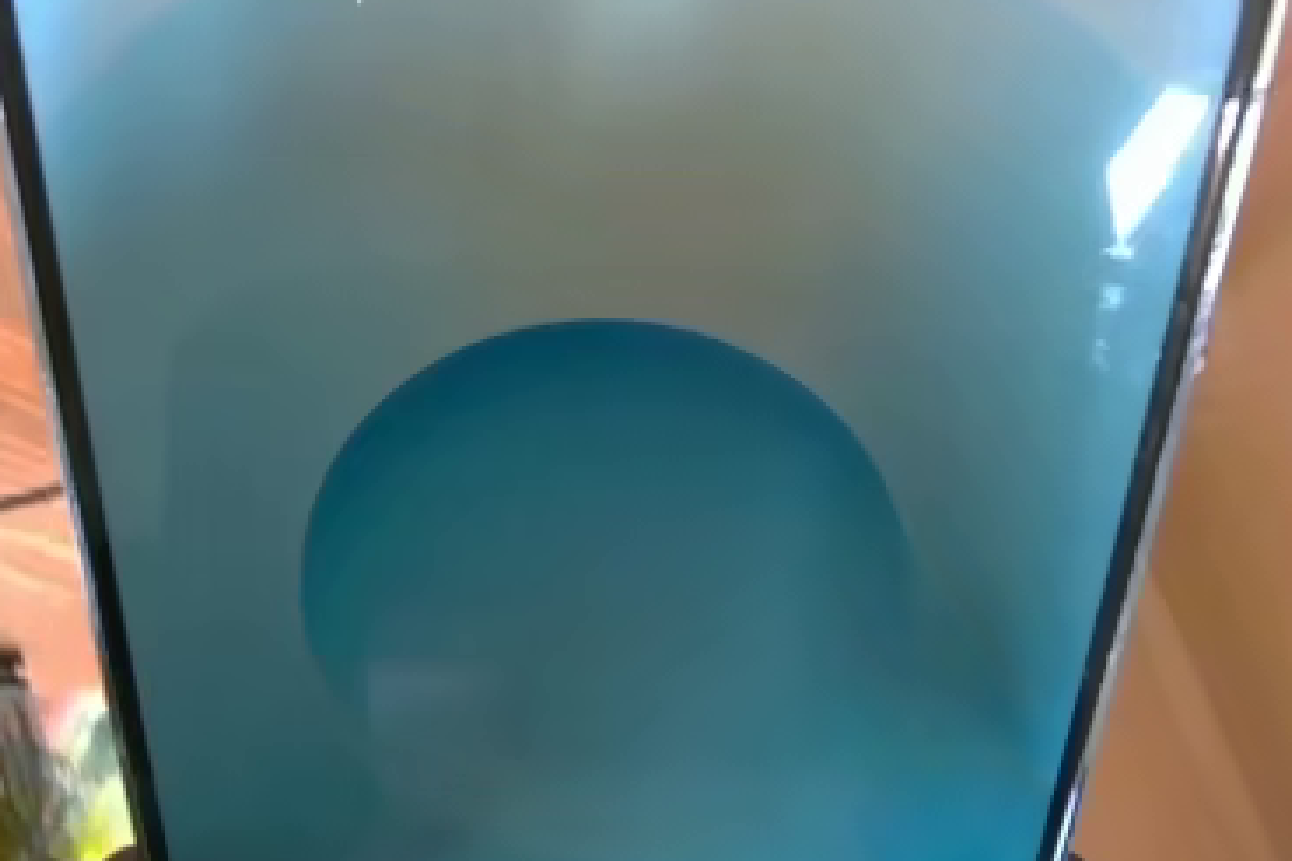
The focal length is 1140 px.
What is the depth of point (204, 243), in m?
0.07
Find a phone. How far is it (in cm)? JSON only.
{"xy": [624, 215], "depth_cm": 6.7}
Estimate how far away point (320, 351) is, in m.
0.07
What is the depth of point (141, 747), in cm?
8.4
